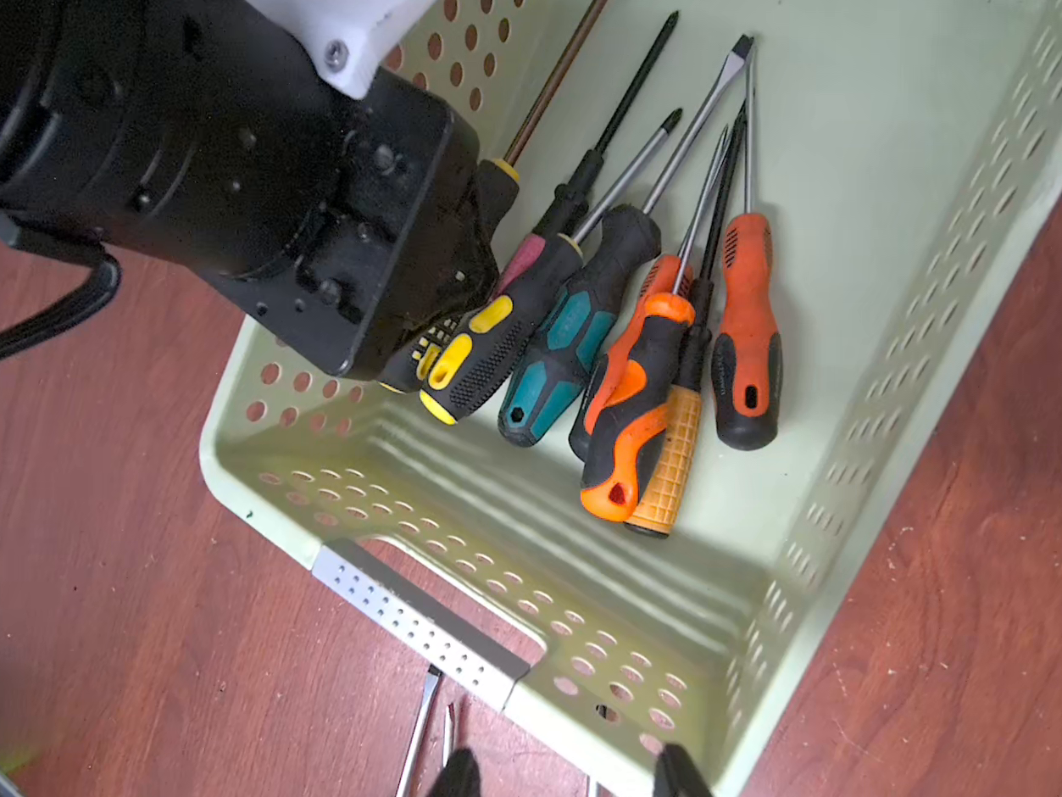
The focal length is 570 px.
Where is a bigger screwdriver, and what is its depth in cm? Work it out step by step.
Location: (557, 365)
Opposite edges: (513, 442), (739, 39)
Size in the image = √((739 − 513)² + (442 − 39)²) = 462 px
Real size ≈ 17.8 cm
Depth = focal length × real size / size in the image = 570 × 17.8 / 462 = 22.0 cm
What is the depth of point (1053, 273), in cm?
20.1
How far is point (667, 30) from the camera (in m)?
0.241
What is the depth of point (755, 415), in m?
0.204
